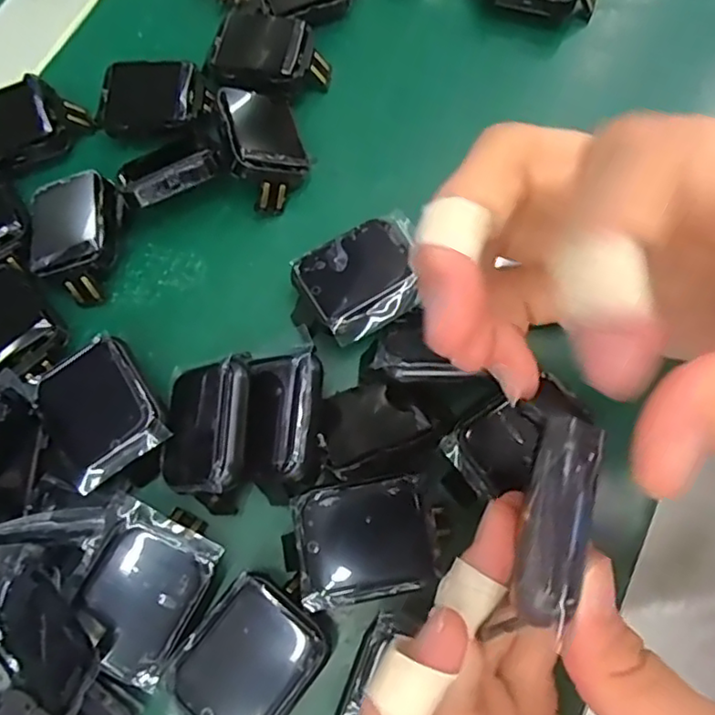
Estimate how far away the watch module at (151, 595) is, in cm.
18.6
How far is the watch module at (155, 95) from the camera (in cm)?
24.3
